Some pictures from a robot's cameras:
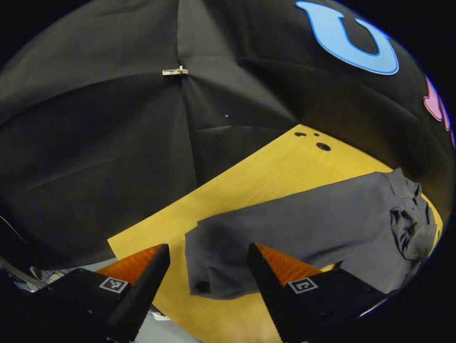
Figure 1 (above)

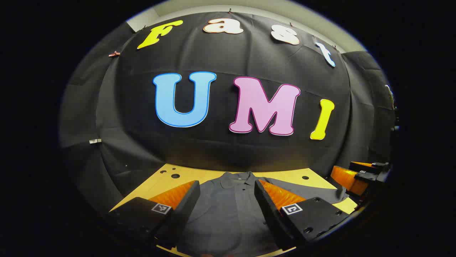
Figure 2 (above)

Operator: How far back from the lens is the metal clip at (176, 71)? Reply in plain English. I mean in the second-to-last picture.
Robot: Close to 48.4 centimetres.
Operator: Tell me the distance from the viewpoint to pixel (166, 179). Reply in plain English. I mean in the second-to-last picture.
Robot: Roughly 66.0 centimetres.
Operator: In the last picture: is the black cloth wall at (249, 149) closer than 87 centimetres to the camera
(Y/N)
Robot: Y
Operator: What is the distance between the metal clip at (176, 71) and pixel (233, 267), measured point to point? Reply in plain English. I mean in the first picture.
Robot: About 66.9 centimetres, straight-line.
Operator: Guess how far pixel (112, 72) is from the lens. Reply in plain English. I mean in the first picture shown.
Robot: I'd estimate 34.7 centimetres.
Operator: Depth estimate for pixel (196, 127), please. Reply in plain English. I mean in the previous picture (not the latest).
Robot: 63.3 centimetres, roughly.
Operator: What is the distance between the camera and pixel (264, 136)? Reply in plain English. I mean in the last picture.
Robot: 58.1 centimetres or so.
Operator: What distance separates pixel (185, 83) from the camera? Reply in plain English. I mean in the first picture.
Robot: 53.0 centimetres or so.
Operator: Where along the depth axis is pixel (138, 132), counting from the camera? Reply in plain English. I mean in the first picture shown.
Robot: Looks like 50.8 centimetres.
